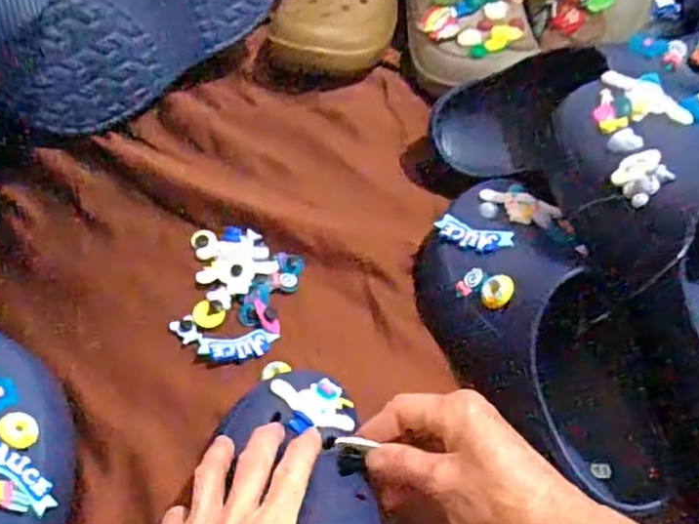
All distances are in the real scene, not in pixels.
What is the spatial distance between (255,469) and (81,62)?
41.6 centimetres

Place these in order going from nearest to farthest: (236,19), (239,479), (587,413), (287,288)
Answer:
(239,479) → (587,413) → (287,288) → (236,19)

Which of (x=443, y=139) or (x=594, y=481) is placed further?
(x=443, y=139)

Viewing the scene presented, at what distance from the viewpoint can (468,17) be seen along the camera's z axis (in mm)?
660

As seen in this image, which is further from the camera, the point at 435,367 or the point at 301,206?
the point at 301,206

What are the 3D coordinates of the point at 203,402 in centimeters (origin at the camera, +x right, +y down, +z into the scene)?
(-11.1, 10.6, 46.2)

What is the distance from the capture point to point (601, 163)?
438 millimetres

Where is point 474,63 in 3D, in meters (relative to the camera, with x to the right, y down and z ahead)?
(0.109, -0.171, 0.624)

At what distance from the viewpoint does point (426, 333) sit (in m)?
0.509

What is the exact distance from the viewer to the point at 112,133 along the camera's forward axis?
60.1cm

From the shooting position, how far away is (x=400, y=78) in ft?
2.268

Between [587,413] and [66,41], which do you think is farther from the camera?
[66,41]

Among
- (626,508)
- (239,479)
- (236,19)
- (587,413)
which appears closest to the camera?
(239,479)

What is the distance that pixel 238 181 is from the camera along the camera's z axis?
1.920 feet

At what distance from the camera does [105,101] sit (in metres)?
0.600

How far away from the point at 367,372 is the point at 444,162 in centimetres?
21.0

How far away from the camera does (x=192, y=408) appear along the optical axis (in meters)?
0.459

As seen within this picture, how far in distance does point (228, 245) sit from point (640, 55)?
34.6cm

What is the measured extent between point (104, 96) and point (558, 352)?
0.449m

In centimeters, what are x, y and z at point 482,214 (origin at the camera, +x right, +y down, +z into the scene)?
(10.1, -3.3, 51.7)

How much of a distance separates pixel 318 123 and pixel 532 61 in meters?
0.200

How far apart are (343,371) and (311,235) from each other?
0.130m

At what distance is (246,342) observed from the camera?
1.589ft
